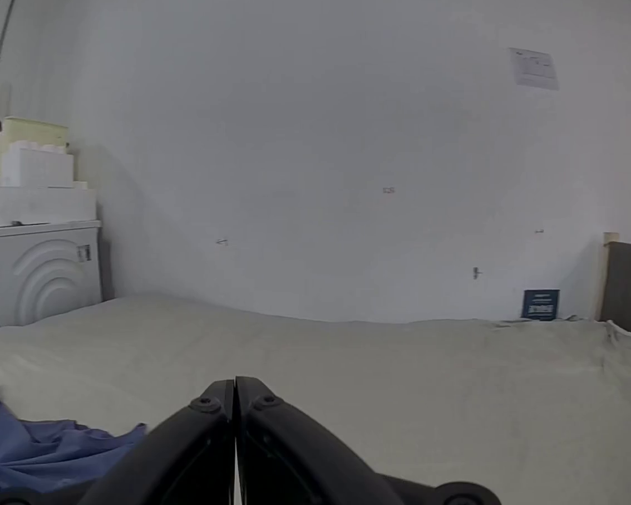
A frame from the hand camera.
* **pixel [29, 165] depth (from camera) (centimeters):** 82.6
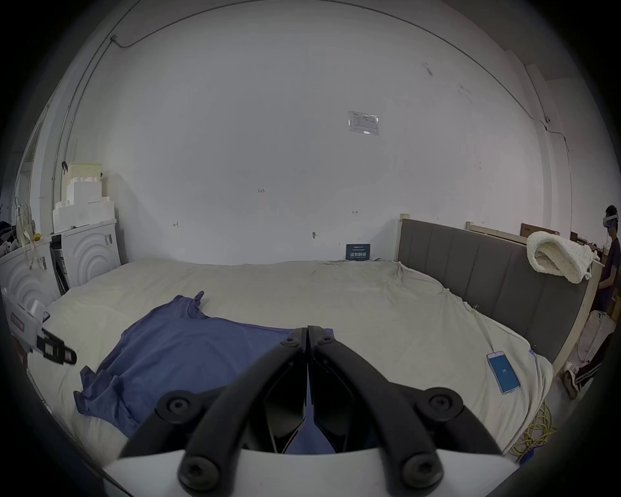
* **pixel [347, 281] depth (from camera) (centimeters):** 86.1
